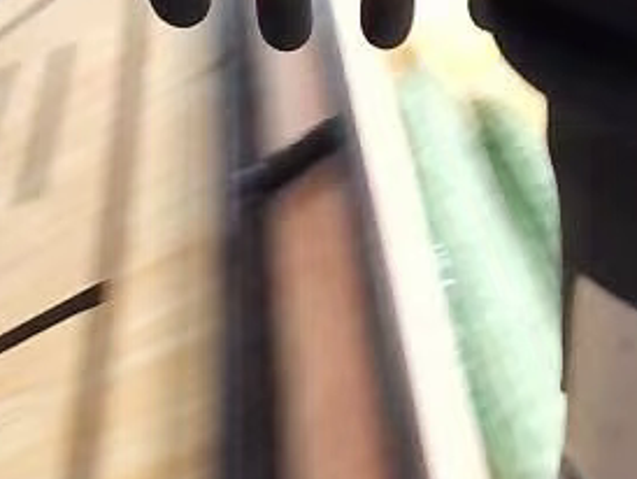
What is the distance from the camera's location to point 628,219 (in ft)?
0.222

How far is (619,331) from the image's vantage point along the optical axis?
0.078 meters

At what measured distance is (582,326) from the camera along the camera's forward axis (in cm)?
8.3

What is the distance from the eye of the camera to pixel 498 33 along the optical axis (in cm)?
6.9
